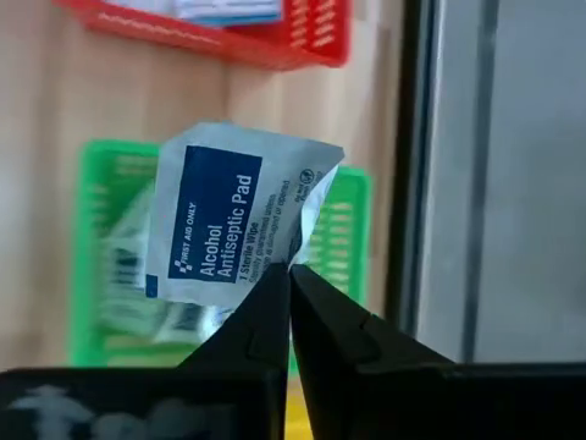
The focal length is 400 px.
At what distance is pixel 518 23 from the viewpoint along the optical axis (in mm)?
512

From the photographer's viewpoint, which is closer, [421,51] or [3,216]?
[3,216]

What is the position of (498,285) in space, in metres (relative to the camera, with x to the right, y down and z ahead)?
(0.270, 0.086, 0.548)

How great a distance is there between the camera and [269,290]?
0.09 meters

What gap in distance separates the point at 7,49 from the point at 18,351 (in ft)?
0.52

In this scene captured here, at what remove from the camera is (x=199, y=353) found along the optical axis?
61 millimetres

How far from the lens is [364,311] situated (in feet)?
0.26

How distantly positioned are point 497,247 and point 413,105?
317mm

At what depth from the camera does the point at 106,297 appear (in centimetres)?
20.7

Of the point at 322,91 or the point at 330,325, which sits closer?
the point at 330,325

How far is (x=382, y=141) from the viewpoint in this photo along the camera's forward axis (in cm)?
30.2

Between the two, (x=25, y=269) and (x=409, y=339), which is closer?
(x=409, y=339)

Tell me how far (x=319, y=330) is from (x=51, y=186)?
19.1 cm

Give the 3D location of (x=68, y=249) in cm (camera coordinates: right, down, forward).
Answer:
(-12.4, 1.7, 21.0)

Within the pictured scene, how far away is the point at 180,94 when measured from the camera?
234mm

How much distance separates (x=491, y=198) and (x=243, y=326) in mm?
511

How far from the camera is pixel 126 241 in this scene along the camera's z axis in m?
0.20

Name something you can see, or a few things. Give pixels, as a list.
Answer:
- square packet (225, 220)
